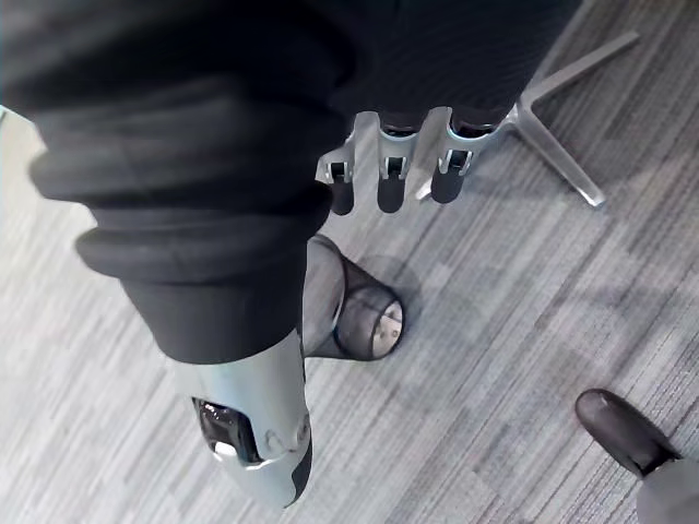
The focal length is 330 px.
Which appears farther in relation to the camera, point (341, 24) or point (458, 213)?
point (458, 213)

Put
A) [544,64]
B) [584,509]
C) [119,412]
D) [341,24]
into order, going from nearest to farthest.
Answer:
[341,24], [584,509], [544,64], [119,412]

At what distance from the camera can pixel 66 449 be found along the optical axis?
49.43 inches

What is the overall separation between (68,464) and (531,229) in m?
1.69

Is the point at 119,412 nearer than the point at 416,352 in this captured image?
No

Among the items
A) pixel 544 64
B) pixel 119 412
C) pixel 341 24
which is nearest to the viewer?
pixel 341 24

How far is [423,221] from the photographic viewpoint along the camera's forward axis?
0.74 meters

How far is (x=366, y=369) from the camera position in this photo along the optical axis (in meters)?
0.71

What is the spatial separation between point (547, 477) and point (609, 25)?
2.772ft

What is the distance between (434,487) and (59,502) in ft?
4.50

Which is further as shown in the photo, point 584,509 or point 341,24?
point 584,509

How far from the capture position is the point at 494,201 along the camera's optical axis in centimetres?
65.8

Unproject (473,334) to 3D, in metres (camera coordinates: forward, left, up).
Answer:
(0.620, -0.249, -0.113)

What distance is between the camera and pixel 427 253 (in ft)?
2.31

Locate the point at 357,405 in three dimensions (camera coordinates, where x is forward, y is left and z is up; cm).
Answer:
(69.7, -3.5, -27.7)

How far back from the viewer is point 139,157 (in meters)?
0.04

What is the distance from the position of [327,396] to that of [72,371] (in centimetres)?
136.7

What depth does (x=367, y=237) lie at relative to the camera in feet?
2.64

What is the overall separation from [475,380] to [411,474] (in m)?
0.21

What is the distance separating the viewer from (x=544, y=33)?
54mm

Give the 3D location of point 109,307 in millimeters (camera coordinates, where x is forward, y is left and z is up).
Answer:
(1463, 1026, -145)

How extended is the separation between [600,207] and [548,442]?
1.330 ft

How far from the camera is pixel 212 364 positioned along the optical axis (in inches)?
2.57
